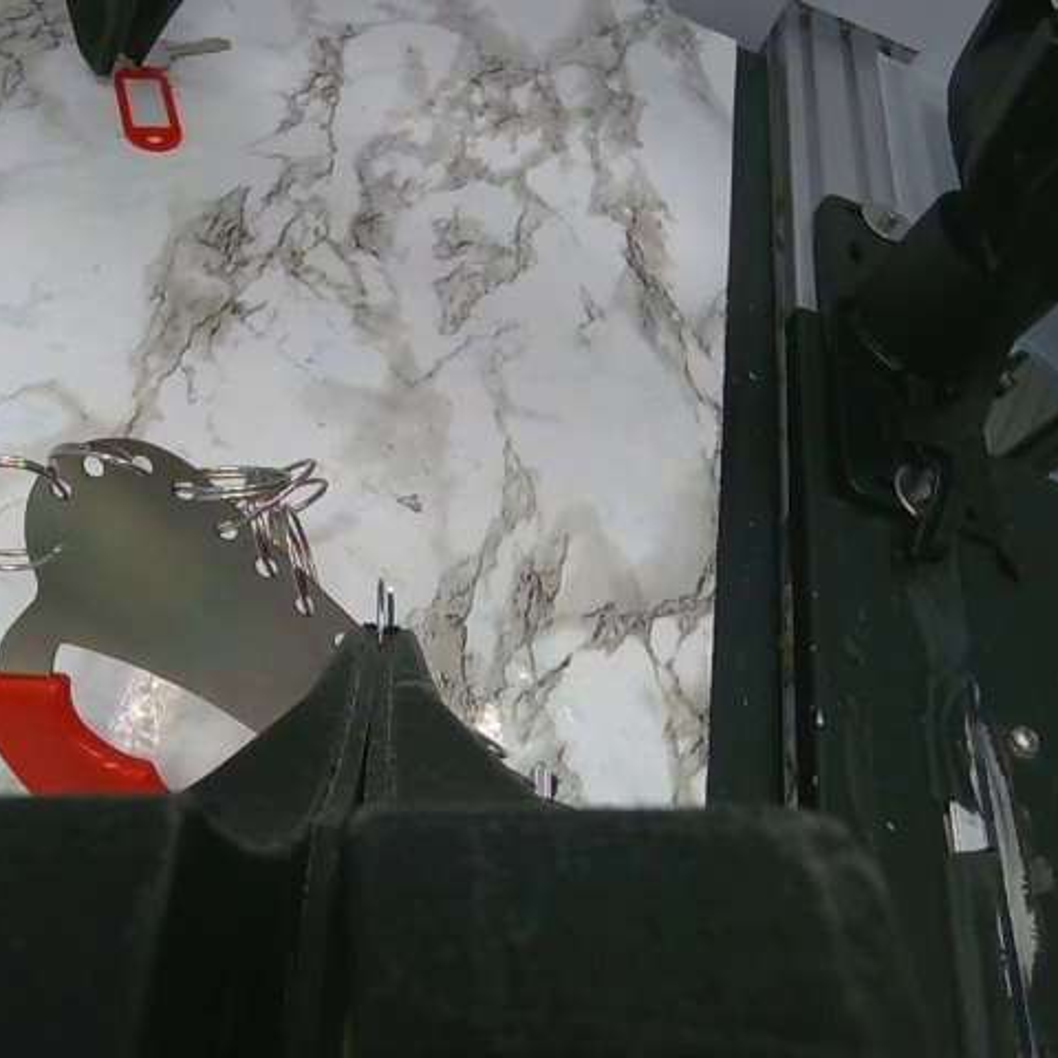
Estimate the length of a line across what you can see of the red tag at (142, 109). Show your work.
True size ≈ 2.3 cm
Edge pixels: (119, 114), (176, 103)
Apparent size = √((176 - 119)² + (114 - 103)²) = 58 px
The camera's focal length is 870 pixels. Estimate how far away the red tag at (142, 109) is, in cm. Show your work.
Depth = focal length · true size / apparent size = 870 · 2.3 / 58 = 34.5 cm
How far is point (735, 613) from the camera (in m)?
0.295
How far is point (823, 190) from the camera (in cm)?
45.7
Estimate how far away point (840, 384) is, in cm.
35.8
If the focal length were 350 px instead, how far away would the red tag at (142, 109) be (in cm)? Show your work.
Depth = focal length · true size / apparent size = 350 · 2.3 / 58 = 13.9 cm
